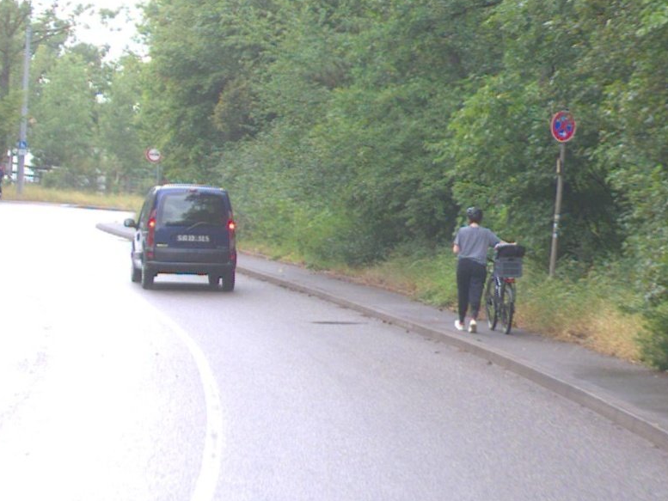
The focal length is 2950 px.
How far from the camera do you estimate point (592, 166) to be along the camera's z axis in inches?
1572

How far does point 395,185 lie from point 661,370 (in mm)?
25711

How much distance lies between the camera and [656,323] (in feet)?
106

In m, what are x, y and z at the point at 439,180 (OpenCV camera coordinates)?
(1.80, -1.18, 50.14)

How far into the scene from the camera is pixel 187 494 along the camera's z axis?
17126 mm

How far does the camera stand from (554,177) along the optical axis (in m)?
41.5

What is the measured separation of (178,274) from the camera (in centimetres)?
5110

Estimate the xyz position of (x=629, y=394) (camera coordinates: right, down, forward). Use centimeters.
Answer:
(244, 118, 2422)

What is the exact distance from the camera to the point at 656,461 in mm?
19176

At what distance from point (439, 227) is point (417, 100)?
5814mm

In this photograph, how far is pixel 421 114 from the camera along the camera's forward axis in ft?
166

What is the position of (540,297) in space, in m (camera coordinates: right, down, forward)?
(2.58, 0.59, 36.91)

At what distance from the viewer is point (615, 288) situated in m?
37.0

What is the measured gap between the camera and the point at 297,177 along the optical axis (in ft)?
239

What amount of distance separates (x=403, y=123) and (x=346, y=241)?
11204mm
